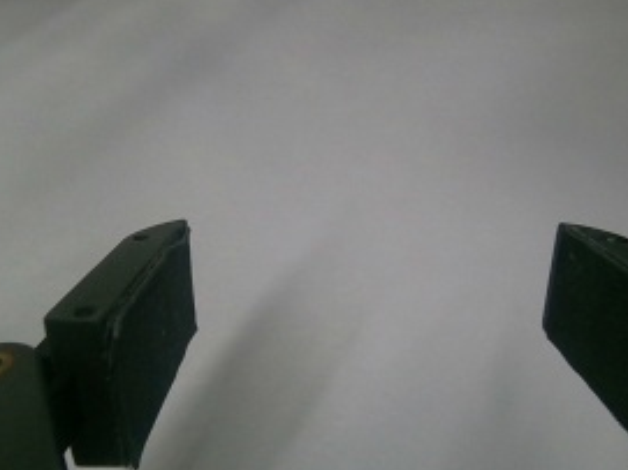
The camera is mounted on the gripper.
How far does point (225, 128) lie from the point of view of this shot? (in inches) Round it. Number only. 7
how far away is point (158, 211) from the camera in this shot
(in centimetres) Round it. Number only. 16
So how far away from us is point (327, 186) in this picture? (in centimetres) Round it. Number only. 18
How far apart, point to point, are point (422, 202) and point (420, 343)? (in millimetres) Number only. 53
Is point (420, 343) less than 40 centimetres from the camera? Yes
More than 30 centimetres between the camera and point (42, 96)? No
